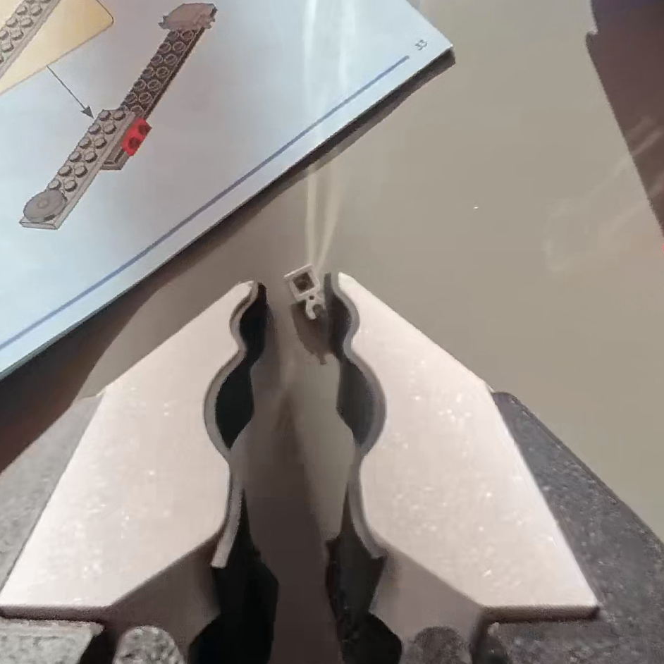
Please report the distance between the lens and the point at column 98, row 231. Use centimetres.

15.2 cm from the camera.

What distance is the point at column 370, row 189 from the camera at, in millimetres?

Maybe 168 mm.

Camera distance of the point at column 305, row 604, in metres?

Maybe 0.137 m.

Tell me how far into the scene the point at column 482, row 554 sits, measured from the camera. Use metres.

Roughly 0.070 m from the viewpoint.

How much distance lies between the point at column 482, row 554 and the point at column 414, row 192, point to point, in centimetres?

About 12.0 cm.

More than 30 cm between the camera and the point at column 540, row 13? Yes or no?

No

